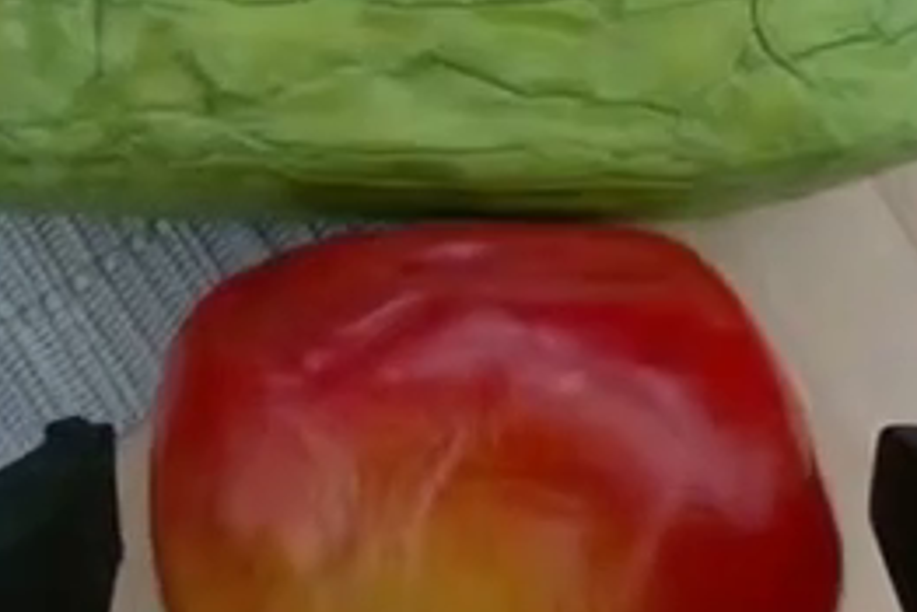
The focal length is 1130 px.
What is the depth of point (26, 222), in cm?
14.0
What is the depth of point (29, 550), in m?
0.083
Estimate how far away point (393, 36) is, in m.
0.103
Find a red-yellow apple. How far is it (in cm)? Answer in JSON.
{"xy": [488, 550], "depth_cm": 8.6}
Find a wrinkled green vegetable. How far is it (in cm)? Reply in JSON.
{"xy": [344, 5], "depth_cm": 10.3}
